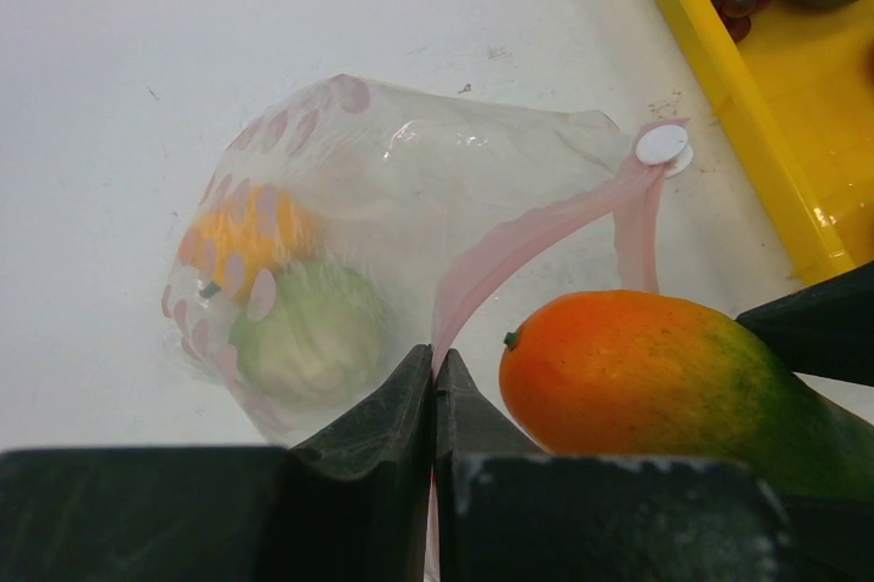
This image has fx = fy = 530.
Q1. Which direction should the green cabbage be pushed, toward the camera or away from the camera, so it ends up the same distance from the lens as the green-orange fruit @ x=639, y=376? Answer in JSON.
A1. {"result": "toward the camera"}

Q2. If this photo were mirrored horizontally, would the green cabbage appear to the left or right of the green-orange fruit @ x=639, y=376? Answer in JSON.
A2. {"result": "right"}

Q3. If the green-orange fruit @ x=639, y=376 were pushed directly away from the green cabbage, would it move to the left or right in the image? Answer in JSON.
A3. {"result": "right"}

